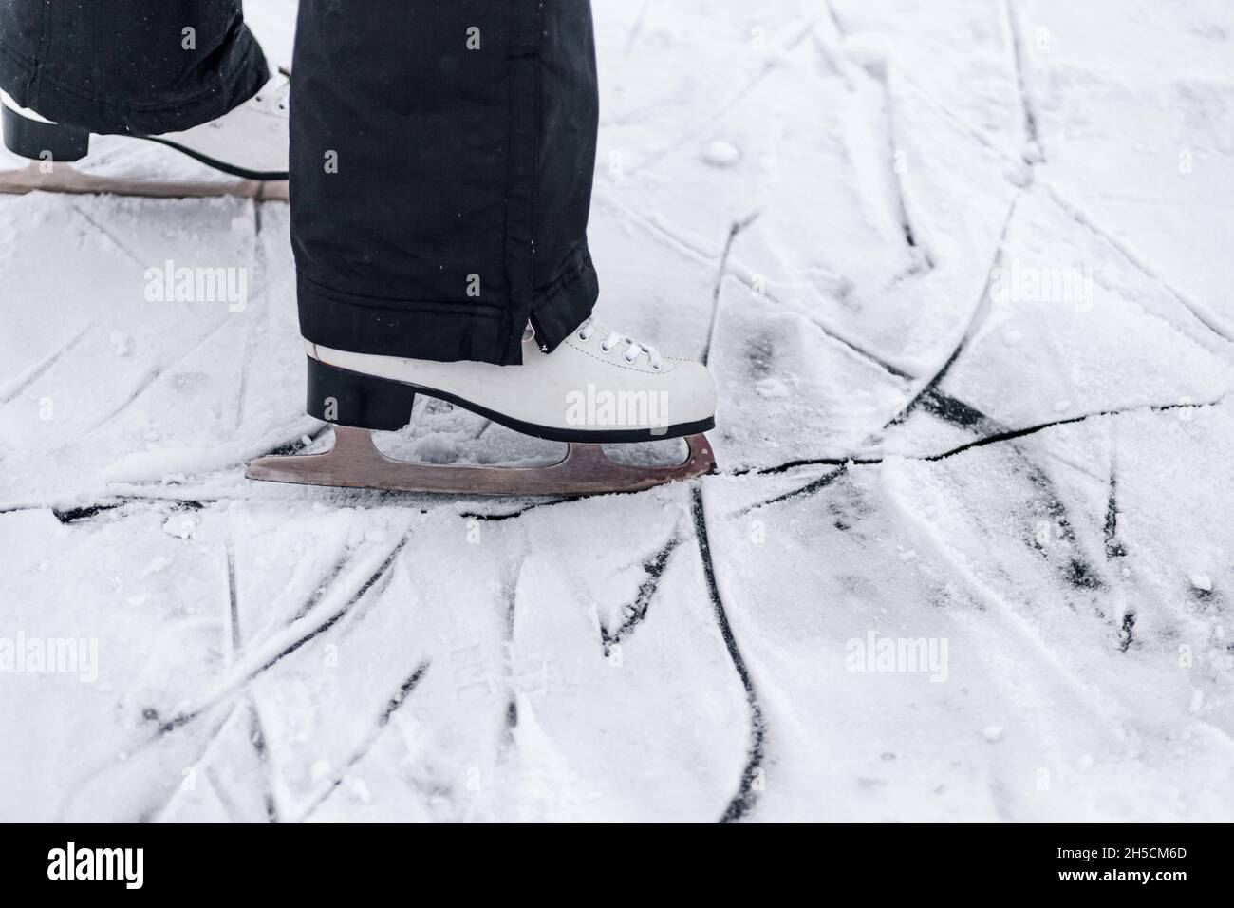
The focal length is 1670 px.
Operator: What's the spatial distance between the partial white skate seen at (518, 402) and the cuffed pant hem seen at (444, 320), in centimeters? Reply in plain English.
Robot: Measured point to point, the partial white skate seen at (518, 402) and the cuffed pant hem seen at (444, 320) are 8.7 cm apart.
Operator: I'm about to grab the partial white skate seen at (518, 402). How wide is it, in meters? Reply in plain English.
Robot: To grasp the partial white skate seen at (518, 402), the gripper must open about 0.101 m.
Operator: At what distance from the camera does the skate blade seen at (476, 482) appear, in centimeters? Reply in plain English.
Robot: From the lens, the skate blade seen at (476, 482) is about 107.8 cm away.
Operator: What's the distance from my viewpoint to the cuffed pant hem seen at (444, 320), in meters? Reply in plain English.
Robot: Along the camera's viewing axis, the cuffed pant hem seen at (444, 320) is 0.972 m out.
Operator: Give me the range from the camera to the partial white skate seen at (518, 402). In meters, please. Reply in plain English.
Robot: The estimated depth of the partial white skate seen at (518, 402) from the camera is 1.035 m.
